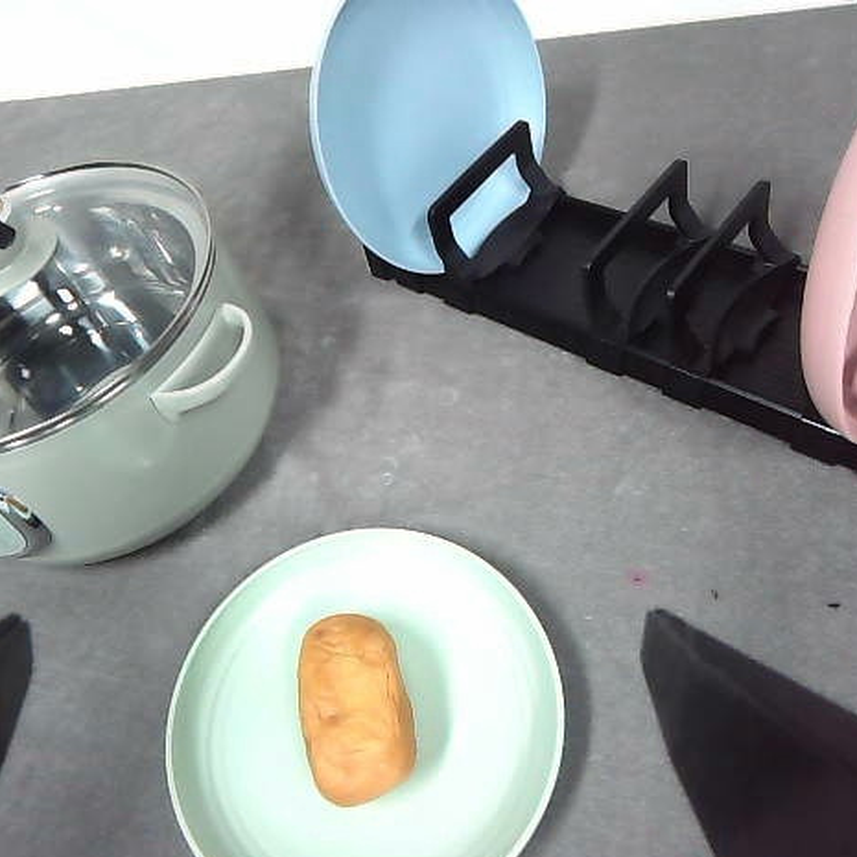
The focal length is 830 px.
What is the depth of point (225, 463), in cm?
50.6
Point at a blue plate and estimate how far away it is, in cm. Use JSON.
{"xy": [421, 82], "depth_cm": 56.8}
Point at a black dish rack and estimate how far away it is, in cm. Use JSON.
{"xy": [686, 312], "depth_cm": 47.3}
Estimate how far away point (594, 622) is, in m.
0.433
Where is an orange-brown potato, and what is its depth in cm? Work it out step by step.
Pixel: (354, 704)
Edges: (336, 617), (373, 799)
Span in pixels = sqrt((373 - 336)^2 + (799 - 617)^2) = 186 px
Physical span: about 8.5 cm
Distance from the camera = focal length * physical span / span in pixels = 830 * 8.5 / 186 = 37.9 cm
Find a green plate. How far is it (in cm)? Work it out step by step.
Pixel: (481, 680)
Edges: (172, 706), (563, 706)
Span in pixels = 563 - 172 = 391 px
Physical span: about 19.8 cm
Distance from the camera = focal length * physical span / span in pixels = 830 * 19.8 / 391 = 42.0 cm
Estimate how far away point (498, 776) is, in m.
0.393
